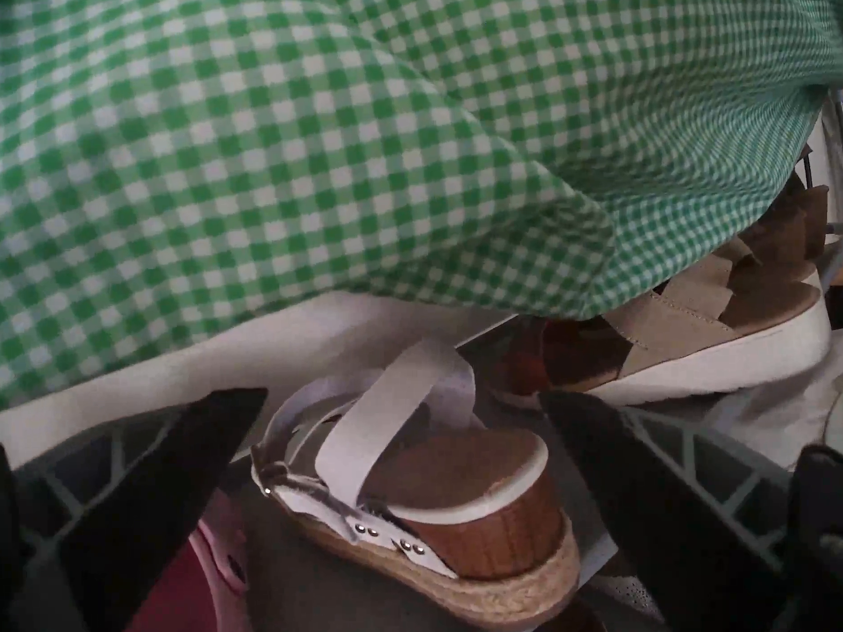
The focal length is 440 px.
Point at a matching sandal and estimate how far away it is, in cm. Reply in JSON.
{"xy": [384, 514], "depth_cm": 16.7}
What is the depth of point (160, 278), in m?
0.074
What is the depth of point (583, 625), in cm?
24.7
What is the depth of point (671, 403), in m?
0.267
